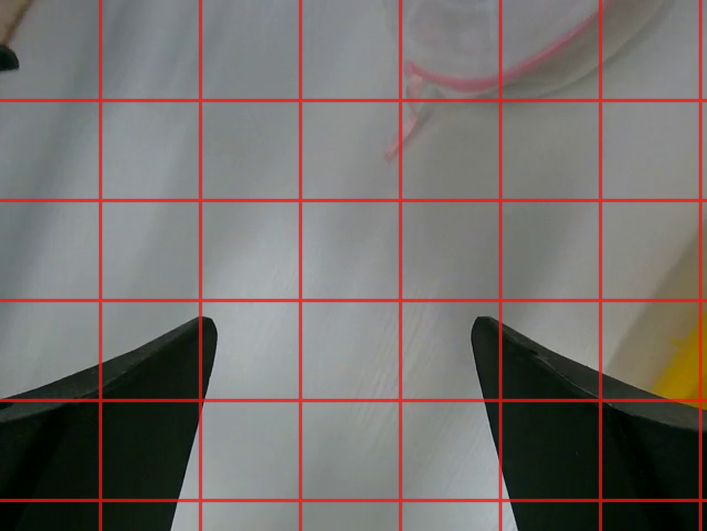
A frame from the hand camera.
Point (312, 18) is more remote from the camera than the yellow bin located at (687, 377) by 154 mm.
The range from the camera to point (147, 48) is 444 mm.
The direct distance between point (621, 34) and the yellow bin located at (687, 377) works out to 225 mm.
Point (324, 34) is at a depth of 371 mm.
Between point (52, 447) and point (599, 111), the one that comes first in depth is point (52, 447).
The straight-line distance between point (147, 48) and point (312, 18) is 190 mm.
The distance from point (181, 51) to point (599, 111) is 380 mm.
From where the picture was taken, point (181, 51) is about 427 mm away.
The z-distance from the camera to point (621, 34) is 289 mm.
